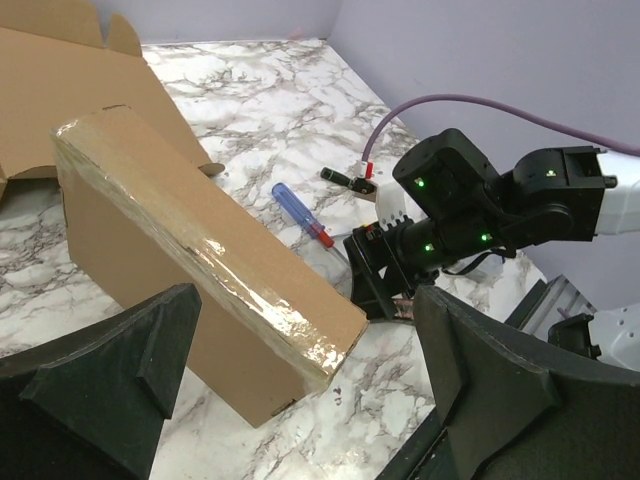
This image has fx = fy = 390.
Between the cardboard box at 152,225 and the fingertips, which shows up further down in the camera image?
The fingertips.
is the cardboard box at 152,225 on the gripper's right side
No.
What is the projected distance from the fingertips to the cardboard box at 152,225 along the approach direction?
10.0 centimeters.
